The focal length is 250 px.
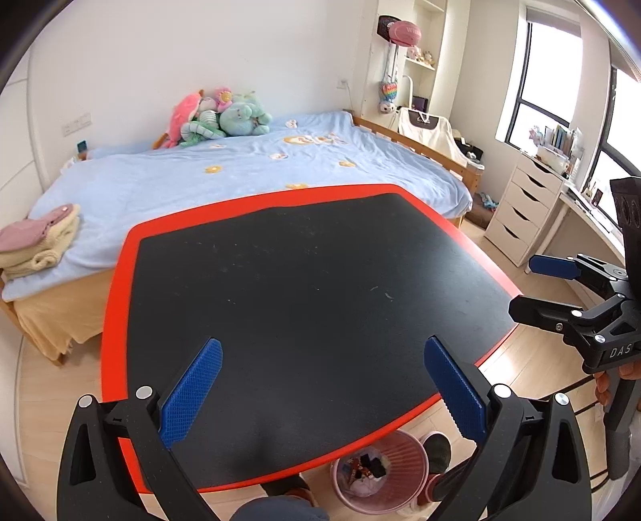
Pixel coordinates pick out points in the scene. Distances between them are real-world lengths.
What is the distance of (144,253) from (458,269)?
0.60 meters

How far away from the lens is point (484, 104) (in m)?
1.44

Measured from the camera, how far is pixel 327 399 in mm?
244

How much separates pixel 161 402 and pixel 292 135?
4.602ft

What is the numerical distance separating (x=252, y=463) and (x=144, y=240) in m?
0.44

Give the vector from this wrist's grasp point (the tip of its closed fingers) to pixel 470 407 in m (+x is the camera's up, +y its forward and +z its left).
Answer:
(-0.013, -0.065, -0.051)

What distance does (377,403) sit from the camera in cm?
24.4

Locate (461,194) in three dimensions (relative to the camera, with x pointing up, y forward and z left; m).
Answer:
(0.318, 0.874, -0.574)

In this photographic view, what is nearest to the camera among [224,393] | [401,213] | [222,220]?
[224,393]

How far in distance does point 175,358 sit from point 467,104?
8.409ft

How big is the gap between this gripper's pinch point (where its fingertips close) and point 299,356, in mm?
166

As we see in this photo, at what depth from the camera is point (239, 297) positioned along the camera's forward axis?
1.091ft

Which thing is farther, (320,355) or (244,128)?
(244,128)

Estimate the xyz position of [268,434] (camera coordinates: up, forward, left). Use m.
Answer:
(-0.167, 0.208, 0.056)

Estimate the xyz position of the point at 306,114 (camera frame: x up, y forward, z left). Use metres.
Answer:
(1.070, 1.437, 0.117)

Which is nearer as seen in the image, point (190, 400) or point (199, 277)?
point (190, 400)

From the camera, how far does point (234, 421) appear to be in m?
0.21

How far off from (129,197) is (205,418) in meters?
0.82

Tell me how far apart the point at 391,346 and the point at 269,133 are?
1.33m

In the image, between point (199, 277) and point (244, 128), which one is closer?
point (199, 277)

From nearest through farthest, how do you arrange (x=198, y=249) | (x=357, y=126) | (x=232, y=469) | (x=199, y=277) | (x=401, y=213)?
1. (x=232, y=469)
2. (x=199, y=277)
3. (x=198, y=249)
4. (x=401, y=213)
5. (x=357, y=126)

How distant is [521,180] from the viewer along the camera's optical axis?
1.08 metres

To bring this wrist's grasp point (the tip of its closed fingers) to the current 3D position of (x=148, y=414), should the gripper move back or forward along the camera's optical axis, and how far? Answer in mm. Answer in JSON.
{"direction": "back", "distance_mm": 78}

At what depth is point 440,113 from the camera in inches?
65.00

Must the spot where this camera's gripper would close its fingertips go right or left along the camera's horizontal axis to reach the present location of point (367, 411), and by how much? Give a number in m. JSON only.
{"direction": "right", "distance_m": 0.049}

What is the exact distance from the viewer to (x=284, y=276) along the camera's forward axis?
37.1 cm

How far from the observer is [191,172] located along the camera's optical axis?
784mm
